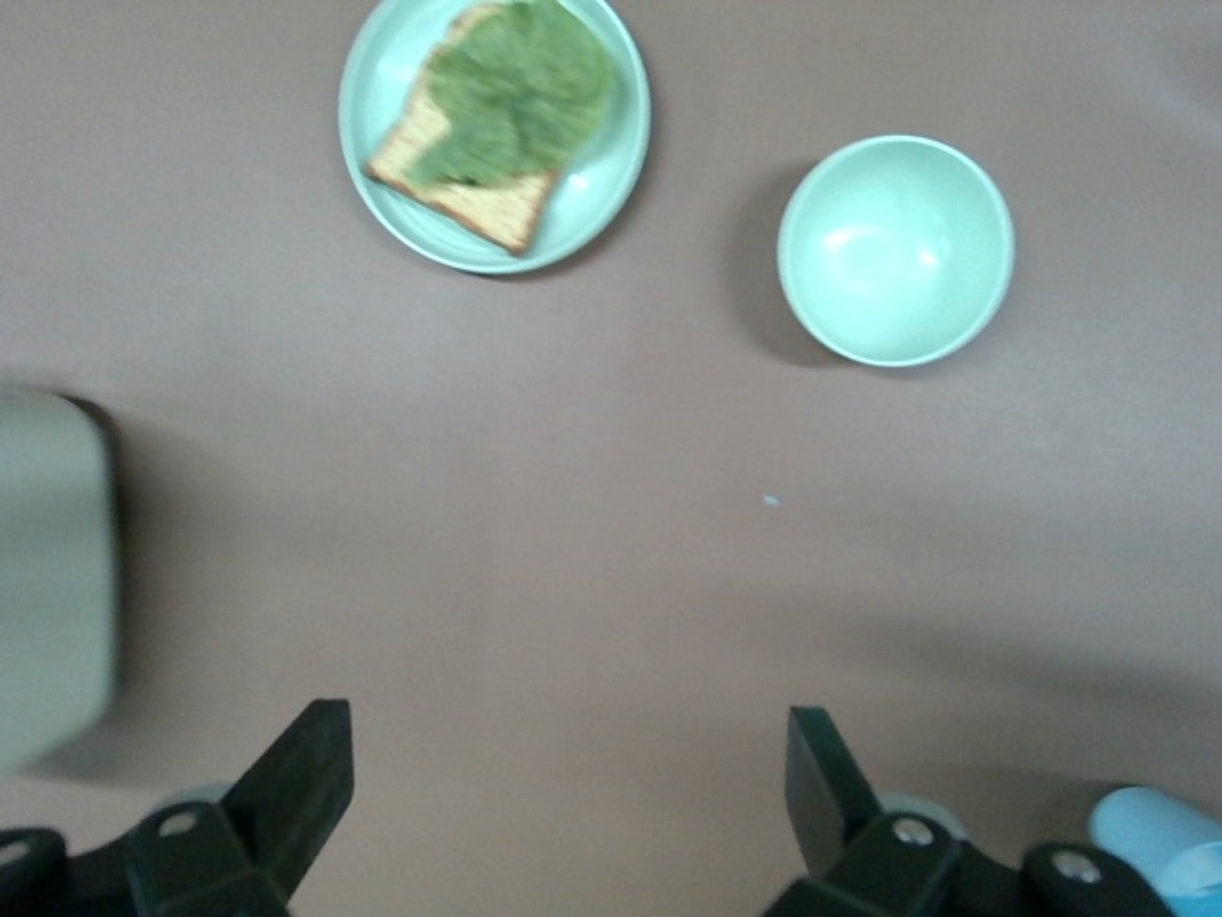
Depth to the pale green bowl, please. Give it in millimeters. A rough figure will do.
476 mm
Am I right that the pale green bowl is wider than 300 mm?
no
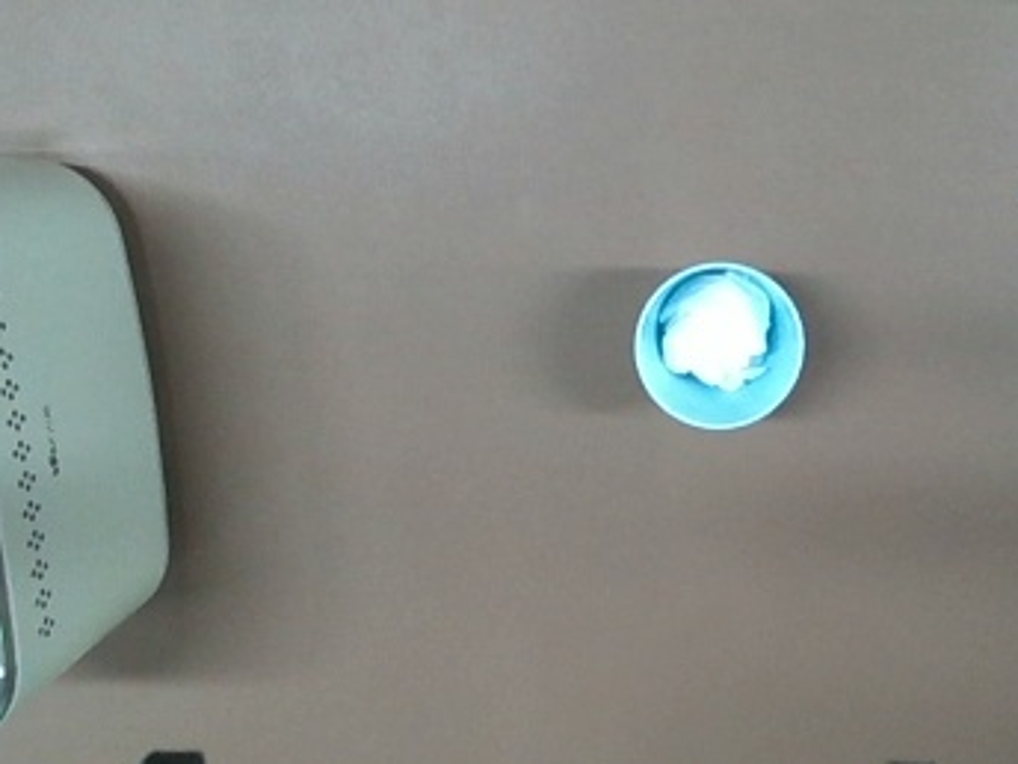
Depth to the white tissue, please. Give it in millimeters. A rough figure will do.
557 mm
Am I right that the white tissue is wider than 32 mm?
yes
